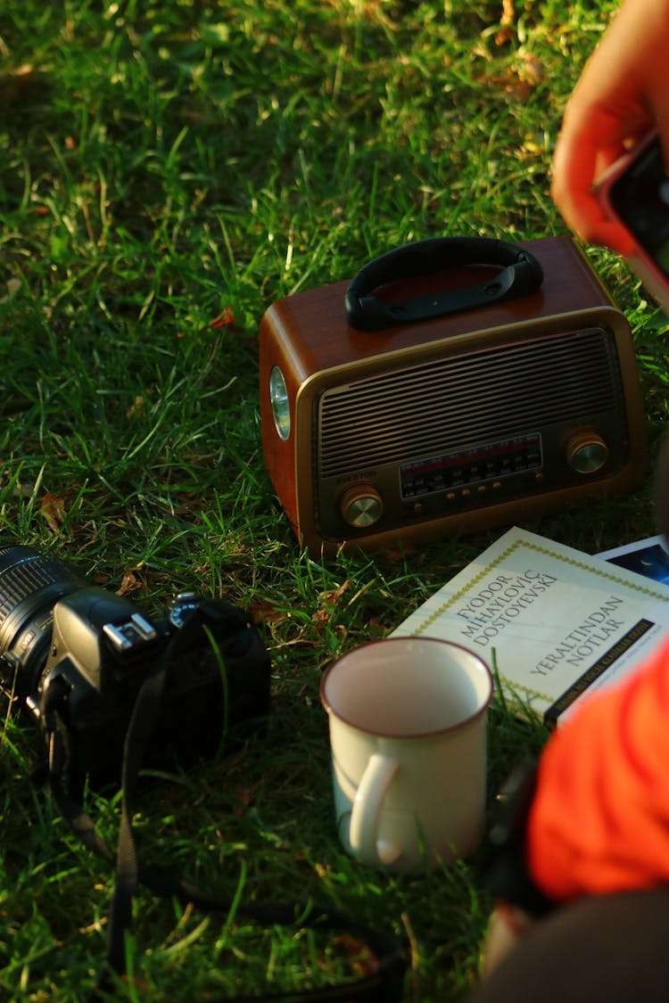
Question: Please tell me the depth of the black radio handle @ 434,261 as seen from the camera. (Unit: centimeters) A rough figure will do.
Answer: The photo places the black radio handle @ 434,261 at a depth of 111 cm.

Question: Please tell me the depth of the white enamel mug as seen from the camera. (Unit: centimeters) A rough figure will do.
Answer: The photo places the white enamel mug at a depth of 88 cm.

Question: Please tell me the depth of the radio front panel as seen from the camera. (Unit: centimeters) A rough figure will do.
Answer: The photo places the radio front panel at a depth of 110 cm.

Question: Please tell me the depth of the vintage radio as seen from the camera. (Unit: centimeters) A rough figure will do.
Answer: The photo places the vintage radio at a depth of 109 cm.

